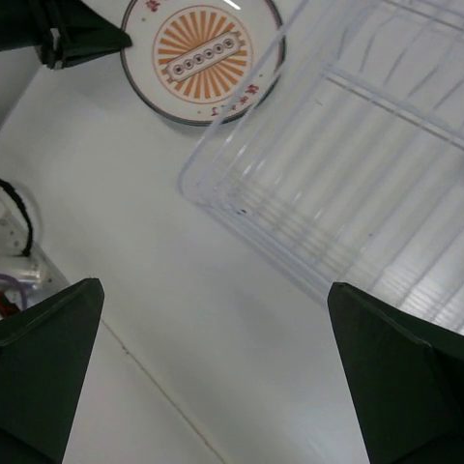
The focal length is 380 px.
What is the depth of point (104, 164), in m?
0.568
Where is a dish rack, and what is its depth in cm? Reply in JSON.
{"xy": [355, 178], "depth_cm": 42.7}
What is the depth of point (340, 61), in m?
0.454
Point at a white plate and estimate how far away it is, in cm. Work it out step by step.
Location: (194, 48)
Opposite edges: (122, 62), (255, 62)
Span in pixels = 255 - 122 = 133 px
Real span ~ 18.7 cm
Distance from the camera = focal length * real span / span in pixels = 380 * 18.7 / 133 = 53.4 cm
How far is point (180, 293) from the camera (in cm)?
48.9
